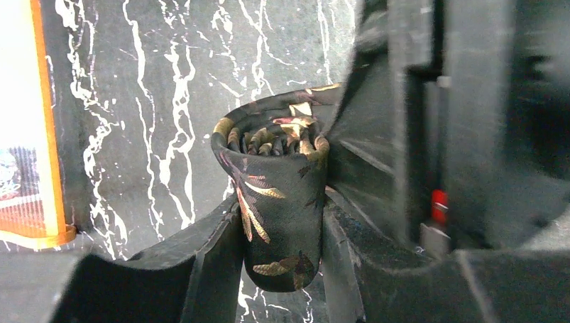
the depth at point (402,258) (meters)? Leave out the unit.
0.072
How do the tight coil near (277,196) and point (395,74) compare, which is closer to the camera?
point (395,74)
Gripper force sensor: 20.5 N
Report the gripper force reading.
20.5 N
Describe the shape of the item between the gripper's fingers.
A rolled-up cylinder
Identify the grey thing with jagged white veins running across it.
It is a marble-patterned surface.
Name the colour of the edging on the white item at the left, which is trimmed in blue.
It's orange, not blue
